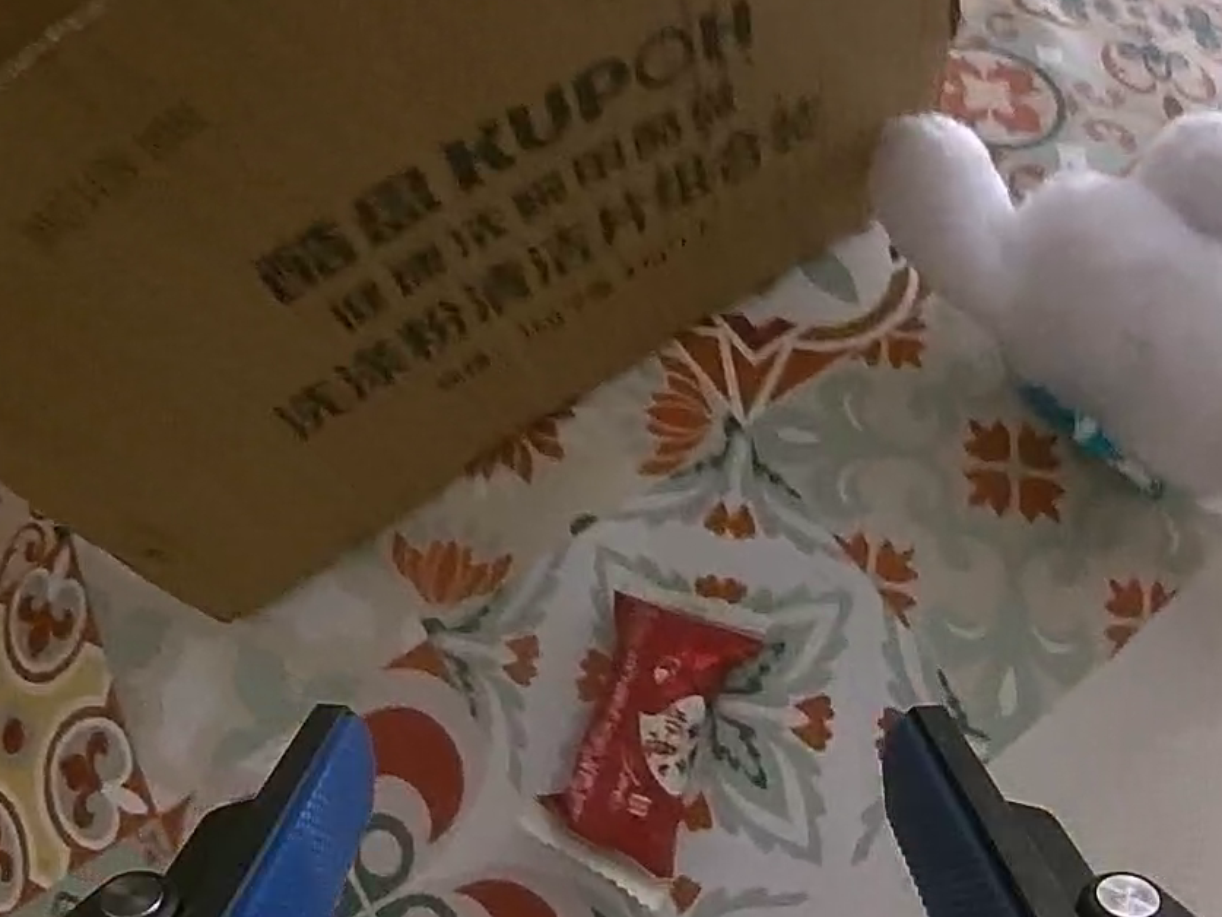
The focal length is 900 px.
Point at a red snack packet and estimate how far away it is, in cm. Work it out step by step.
Position in the image: (646, 755)
Endpoints: (610, 854), (693, 612)
Size in the image = sqrt((693 - 610)^2 + (854 - 612)^2) = 256 px
Actual size: about 5.4 cm
Depth = focal length * actual size / size in the image = 900 * 5.4 / 256 = 19.0 cm
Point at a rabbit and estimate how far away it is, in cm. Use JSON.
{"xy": [1136, 302], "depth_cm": 16.0}
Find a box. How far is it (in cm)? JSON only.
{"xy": [403, 136], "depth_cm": 13.7}
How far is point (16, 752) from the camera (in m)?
0.22
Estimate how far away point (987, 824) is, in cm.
8.6
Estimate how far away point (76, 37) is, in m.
0.09
